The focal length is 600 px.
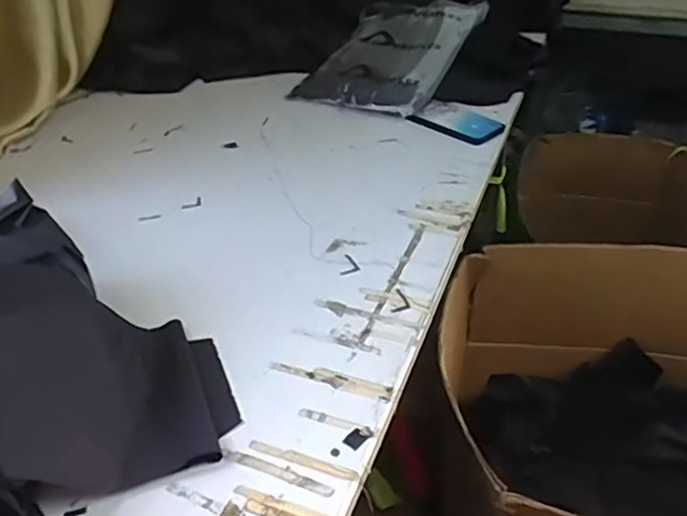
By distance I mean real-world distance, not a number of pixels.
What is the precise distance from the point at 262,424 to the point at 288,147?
0.51 metres

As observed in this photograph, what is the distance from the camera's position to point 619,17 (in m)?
1.62

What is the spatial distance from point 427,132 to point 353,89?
153mm

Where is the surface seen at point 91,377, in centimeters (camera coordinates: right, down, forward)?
(-23.6, 11.2, 56.2)

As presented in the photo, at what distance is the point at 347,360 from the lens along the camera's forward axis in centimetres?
60.6

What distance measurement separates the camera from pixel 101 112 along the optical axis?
1.06m

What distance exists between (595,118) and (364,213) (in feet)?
4.77

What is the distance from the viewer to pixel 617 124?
2.02 metres

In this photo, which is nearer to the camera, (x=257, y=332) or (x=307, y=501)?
(x=307, y=501)

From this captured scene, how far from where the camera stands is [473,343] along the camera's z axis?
44.61 inches

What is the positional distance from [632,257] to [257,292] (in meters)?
0.65

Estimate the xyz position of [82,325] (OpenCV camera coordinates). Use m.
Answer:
(-0.241, 0.062, 0.555)

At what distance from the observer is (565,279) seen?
1.03 meters

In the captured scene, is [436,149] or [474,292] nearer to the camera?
[436,149]

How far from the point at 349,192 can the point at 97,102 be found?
561 millimetres

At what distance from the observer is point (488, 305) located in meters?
1.07

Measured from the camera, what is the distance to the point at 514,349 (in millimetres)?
1141

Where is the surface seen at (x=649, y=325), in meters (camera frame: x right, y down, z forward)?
(0.548, 0.120, 1.084)

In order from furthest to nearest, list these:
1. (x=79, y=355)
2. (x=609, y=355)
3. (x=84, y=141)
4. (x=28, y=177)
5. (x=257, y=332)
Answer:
(x=609, y=355) > (x=84, y=141) > (x=28, y=177) > (x=257, y=332) > (x=79, y=355)

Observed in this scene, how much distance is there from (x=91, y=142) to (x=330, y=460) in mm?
734

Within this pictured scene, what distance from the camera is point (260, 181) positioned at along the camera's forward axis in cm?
87.6

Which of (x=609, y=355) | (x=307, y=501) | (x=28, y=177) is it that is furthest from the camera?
(x=609, y=355)

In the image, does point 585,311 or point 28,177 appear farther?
point 585,311
